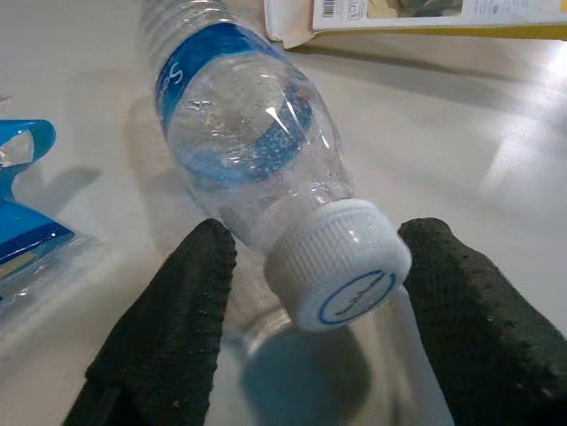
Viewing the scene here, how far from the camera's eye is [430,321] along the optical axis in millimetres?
79

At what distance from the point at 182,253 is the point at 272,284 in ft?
0.072

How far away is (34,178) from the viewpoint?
135 mm

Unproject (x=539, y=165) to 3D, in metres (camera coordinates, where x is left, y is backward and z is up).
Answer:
(-0.120, -0.169, 0.024)

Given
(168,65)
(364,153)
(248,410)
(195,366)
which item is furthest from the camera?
(364,153)

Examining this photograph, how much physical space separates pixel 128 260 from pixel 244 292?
3.9 cm

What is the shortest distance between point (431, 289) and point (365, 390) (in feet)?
0.108

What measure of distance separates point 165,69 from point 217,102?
0.029 metres

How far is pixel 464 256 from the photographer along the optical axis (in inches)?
3.03

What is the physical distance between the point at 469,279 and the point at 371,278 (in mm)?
19

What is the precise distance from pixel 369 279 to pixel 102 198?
0.106 m

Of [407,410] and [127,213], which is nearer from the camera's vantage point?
[407,410]

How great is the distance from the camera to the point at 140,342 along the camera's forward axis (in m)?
0.060

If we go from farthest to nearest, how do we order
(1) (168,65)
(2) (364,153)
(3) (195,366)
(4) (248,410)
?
1. (2) (364,153)
2. (1) (168,65)
3. (4) (248,410)
4. (3) (195,366)

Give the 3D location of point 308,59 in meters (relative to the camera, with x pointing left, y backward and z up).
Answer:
(-0.013, -0.232, 0.101)

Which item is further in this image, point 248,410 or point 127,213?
point 127,213

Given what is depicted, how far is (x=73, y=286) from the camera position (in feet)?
0.342

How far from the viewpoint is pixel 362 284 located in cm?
7.4

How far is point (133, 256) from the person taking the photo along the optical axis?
0.115 metres

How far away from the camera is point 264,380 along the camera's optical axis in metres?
0.091

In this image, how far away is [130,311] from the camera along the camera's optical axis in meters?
0.067

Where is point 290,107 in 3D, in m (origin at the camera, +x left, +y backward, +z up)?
(-0.001, -0.106, 0.032)

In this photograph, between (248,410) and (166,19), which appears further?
(166,19)
